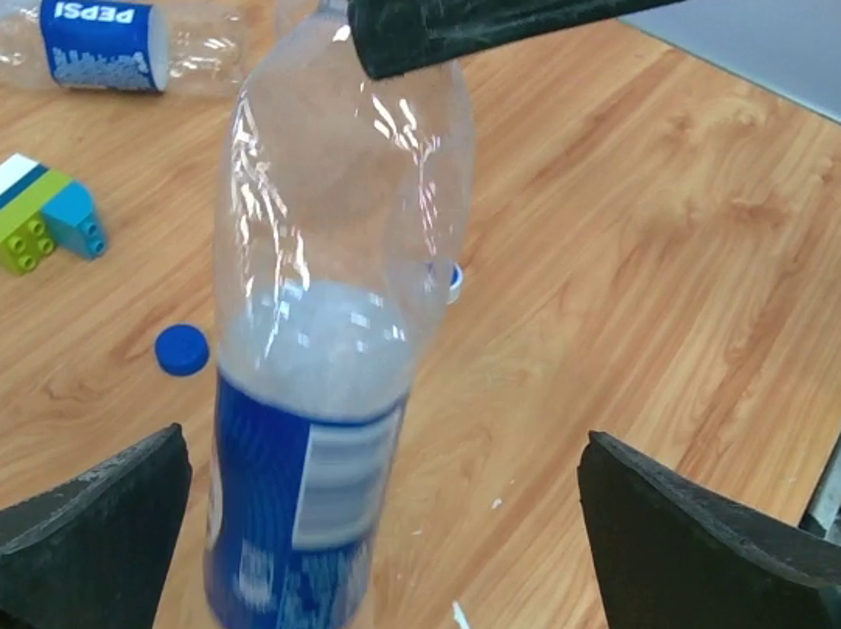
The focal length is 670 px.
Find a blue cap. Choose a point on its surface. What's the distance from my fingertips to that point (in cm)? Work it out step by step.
Where the fingertips would meet: pixel (385, 445), depth ~ 14.9 cm
Blue cap: pixel (179, 344), depth ~ 38.9 cm
Forward = object depth - fingertip depth = 38.9 - 14.9 = 24.0 cm
Right of the fingertips ~ -12.1 cm
Down from the fingertips ~ -3.1 cm
Distance = sqrt(forward**2 + right**2 + down**2) = sqrt(24.0**2 + (-12.1)**2 + (-3.1)**2) = 27.1 cm
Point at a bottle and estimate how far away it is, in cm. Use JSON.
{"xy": [38, 41], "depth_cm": 51.0}
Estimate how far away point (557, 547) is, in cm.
35.2
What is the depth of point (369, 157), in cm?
12.2
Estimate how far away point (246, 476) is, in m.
0.14
